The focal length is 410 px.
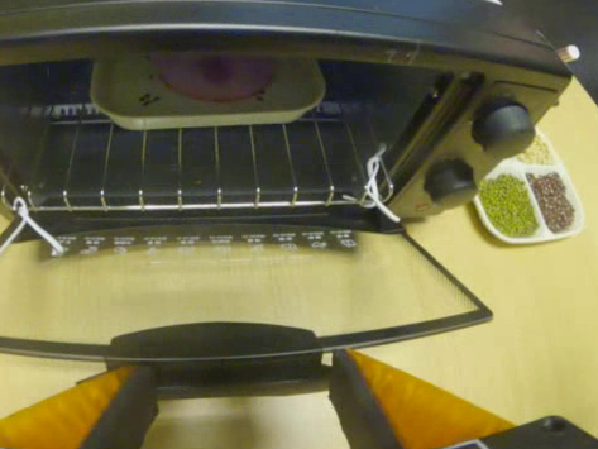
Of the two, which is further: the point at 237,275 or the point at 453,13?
the point at 237,275

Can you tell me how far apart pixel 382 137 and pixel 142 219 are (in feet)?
0.528

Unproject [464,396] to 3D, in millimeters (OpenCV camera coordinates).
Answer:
(123, 140, 250)

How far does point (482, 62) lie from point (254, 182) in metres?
0.159

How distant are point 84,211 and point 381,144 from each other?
0.192 metres

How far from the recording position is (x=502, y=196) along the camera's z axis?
326mm

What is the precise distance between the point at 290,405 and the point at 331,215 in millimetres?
145

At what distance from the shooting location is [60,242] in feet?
0.745

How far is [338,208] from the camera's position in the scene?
27.2 cm

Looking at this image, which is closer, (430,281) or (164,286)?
(164,286)

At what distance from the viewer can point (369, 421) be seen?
3.94 inches

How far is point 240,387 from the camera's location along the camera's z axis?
14.1 cm

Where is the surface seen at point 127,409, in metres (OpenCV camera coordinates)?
(-0.049, 0.065, 0.103)

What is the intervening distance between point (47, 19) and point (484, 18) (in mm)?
177

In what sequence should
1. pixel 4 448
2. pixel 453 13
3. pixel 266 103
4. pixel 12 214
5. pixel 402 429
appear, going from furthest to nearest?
1. pixel 266 103
2. pixel 12 214
3. pixel 453 13
4. pixel 402 429
5. pixel 4 448

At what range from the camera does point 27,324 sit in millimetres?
206

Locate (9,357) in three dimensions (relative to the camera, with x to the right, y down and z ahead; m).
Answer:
(-0.180, 0.105, 0.200)

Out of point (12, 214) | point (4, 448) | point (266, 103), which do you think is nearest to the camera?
point (4, 448)

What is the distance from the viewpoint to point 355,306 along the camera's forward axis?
10.40 inches

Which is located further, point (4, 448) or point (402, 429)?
point (402, 429)

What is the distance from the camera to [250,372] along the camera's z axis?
14.4 centimetres

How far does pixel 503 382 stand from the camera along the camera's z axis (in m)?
0.259

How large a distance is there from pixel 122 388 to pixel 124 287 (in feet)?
0.447
